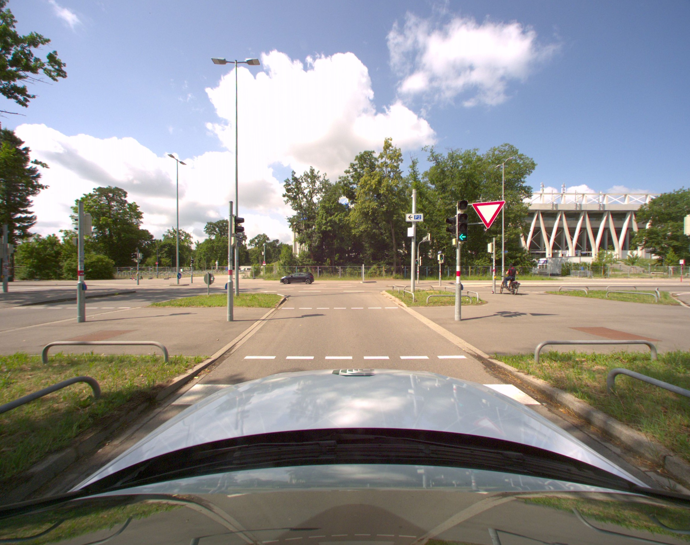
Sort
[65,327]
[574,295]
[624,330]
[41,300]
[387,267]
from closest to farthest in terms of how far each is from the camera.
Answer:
[624,330], [65,327], [41,300], [574,295], [387,267]

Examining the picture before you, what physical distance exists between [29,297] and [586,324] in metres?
23.3

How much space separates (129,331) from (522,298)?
15323mm

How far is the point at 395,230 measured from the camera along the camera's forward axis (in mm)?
45743

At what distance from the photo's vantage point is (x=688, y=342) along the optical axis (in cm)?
512

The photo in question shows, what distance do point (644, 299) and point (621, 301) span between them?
1.34 meters

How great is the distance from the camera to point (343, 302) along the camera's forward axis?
11.9 meters

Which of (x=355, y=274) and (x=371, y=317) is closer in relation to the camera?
(x=371, y=317)

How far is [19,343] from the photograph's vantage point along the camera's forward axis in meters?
5.38

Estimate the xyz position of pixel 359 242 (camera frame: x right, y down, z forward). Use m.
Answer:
(1.76, -5.35, 48.40)

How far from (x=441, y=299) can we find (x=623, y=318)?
5.61 meters

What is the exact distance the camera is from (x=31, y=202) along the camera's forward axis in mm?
43081

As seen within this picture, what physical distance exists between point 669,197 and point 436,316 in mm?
87004

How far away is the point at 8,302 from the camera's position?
11.4 meters

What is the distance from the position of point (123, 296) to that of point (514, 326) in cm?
1913

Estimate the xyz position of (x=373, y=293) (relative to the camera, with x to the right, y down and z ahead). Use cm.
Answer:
(144, 136, 1594)

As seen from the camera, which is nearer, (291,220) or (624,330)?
(624,330)

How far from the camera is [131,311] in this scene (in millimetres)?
9432

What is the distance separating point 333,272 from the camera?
4819 centimetres

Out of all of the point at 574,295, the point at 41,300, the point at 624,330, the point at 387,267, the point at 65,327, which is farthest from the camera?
the point at 387,267

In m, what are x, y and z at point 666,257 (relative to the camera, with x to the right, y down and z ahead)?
(70.57, -2.89, 57.52)

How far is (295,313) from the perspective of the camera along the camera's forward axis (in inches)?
360

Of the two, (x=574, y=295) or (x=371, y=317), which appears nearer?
(x=371, y=317)
